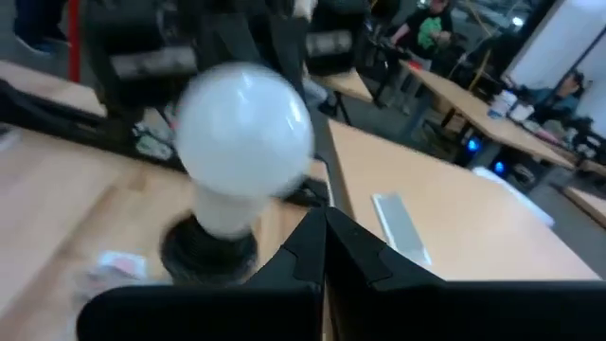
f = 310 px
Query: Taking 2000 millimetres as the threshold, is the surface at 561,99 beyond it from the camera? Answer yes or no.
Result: yes
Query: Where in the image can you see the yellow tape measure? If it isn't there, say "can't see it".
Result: can't see it
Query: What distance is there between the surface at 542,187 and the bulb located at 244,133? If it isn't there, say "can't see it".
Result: 3380 millimetres
